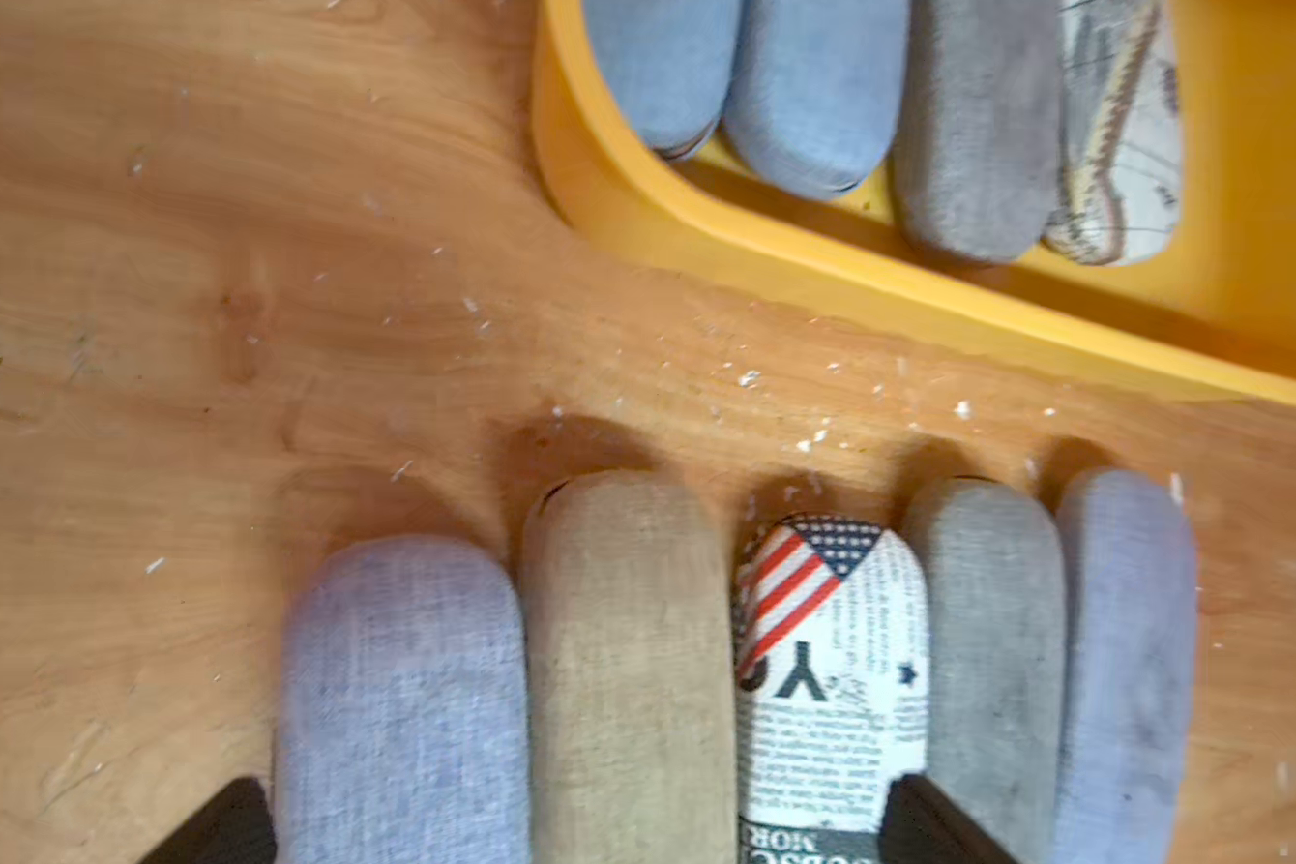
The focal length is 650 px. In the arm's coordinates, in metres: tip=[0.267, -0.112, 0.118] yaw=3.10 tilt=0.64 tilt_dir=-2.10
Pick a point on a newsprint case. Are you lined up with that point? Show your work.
Newsprint case: pixel (826, 715)
Going straight down, the gripper lands at: (469, 681)
Error right in the picture: about 0.109 m
Error up in the picture: about -0.018 m
Picture right, in the arm's axes = (cos(yaw), sin(yaw)) = (cos(3.10), sin(3.10)) = (-0.999, 0.042)
Picture up, in the arm's axes = (-sin(yaw), cos(yaw)) = (-0.042, -0.999)
Move = error right * picture right + error up * picture up = 0.109 * (-0.999, 0.042) + (-0.018) * (-0.042, -0.999) = (-0.108, 0.023) m
Target = tip + move = (0.267, -0.112) + (-0.108, 0.023) = (0.159, -0.089) m
Length of the move = sqrt((-0.108)^2 + 0.023^2) = 0.110 m
Lined up (within 0.02 m)? 0.110 >= 0.02, so no
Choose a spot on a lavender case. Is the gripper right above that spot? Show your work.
Lavender case: pixel (405, 786)
Going straight down, the gripper lands at: (469, 681)
Error right in the picture: about -0.016 m
Error up in the picture: about -0.022 m
Picture right, in the arm's axes = (cos(yaw), sin(yaw)) = (cos(3.10), sin(3.10)) = (-0.999, 0.042)
Picture up, in the arm's axes = (-sin(yaw), cos(yaw)) = (-0.042, -0.999)
Move = error right * picture right + error up * picture up = -0.016 * (-0.999, 0.042) + (-0.022) * (-0.042, -0.999) = (0.017, 0.021) m
Target = tip + move = (0.267, -0.112) + (0.017, 0.021) = (0.284, -0.091) m
Length of the move = sqrt(0.017^2 + 0.021^2) = 0.027 m
Lined up (within 0.02 m)? 0.027 >= 0.02, so no
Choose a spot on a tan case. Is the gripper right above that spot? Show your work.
Tan case: pixel (625, 734)
Going straight down, the gripper lands at: (469, 681)
Error right in the picture: about 0.041 m
Error up in the picture: about -0.015 m
Picture right, in the arm's axes = (cos(yaw), sin(yaw)) = (cos(3.10), sin(3.10)) = (-0.999, 0.042)
Picture up, in the arm's axes = (-sin(yaw), cos(yaw)) = (-0.042, -0.999)
Move = error right * picture right + error up * picture up = 0.041 * (-0.999, 0.042) + (-0.015) * (-0.042, -0.999) = (-0.040, 0.017) m
Target = tip + move = (0.267, -0.112) + (-0.040, 0.017) = (0.227, -0.095) m
Length of the move = sqrt((-0.040)^2 + 0.017^2) = 0.043 m
Lined up (within 0.02 m)? 0.043 >= 0.02, so no
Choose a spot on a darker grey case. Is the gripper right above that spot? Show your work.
Darker grey case: pixel (989, 664)
Going straight down, the gripper lands at: (469, 681)
Error right in the picture: about 0.173 m
Error up in the picture: about -0.008 m, after correcting for the viewing angle (in raw pixels, the point is above the landing spot)
Picture right, in the arm's axes = (cos(yaw), sin(yaw)) = (cos(3.10), sin(3.10)) = (-0.999, 0.042)
Picture up, in the arm's axes = (-sin(yaw), cos(yaw)) = (-0.042, -0.999)
Move = error right * picture right + error up * picture up = 0.173 * (-0.999, 0.042) + (-0.008) * (-0.042, -0.999) = (-0.172, 0.015) m
Target = tip + move = (0.267, -0.112) + (-0.172, 0.015) = (0.095, -0.097) m
Length of the move = sqrt((-0.172)^2 + 0.015^2) = 0.173 m
Lined up (within 0.02 m)? 0.173 >= 0.02, so no
